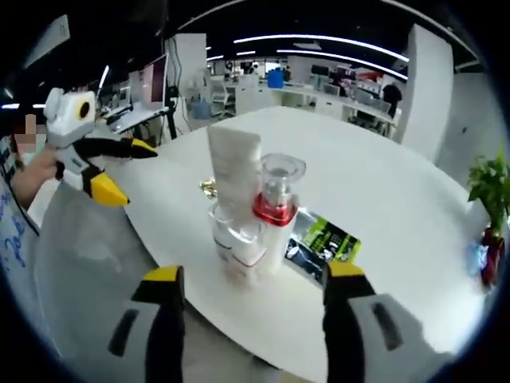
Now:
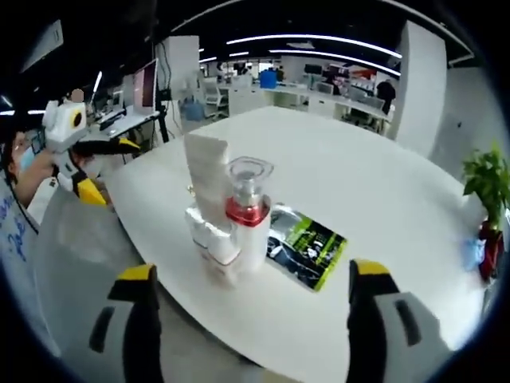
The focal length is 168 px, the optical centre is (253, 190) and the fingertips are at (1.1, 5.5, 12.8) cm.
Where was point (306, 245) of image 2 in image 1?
[322, 246]
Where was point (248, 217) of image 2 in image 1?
[278, 216]
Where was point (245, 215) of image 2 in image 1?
[275, 214]
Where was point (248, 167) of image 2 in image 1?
[281, 164]
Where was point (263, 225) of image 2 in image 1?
[290, 225]
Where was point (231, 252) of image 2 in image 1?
[256, 253]
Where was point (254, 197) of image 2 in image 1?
[285, 196]
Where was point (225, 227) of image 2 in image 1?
[252, 227]
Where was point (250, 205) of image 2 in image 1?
[280, 204]
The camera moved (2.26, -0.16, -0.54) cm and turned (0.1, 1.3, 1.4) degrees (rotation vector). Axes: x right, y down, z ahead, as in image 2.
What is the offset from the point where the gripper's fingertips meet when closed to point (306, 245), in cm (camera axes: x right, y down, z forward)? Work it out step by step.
Match in image 1: (322, 246)
Lens distortion: too large to triangulate
Estimated depth ≈ 25.3 cm
Right of the camera ≈ 8.7 cm
Down from the camera ≈ 9.0 cm
From the fingertips = (right, down, depth) - fingertips = (8.7, 9.0, 25.3) - (1.1, 5.5, 12.8) = (7.6, 3.5, 12.5) cm
Between the fingers? no
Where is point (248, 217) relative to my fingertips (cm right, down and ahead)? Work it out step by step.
Match in image 1: (278, 216)
Lens distortion: small
Corrected for the turn = (278, 216) rotated by (-0.1, -1.3, -1.4) degrees = (275, 216)
Shift in x = 275 - 248 = 27 px
Pixels from centre = 275 - 253 = 22 px
Depth = (focal length × move right - pixels from centre × move ahead) / shift = (168 × 2.26 - 22 × (-0.54)) / 27 = (379.68 - (-11.88)) / 27 = 391.56 / 27 = 14.5 cm
Right of the camera = (x - centre x) × depth / focal length = (248 - 253) × 14.5 / 168 = -0.4 cm
Down from the camera = (y - centre y) × depth / focal length = (217 - 190) × 14.5 / 168 = 2.3 cm
From the fingertips = (right, down, depth) - fingertips = (-0.4, 2.3, 14.5) - (1.1, 5.5, 12.8) = (-1.5, -3.2, 1.7) cm
Between the fingers? no
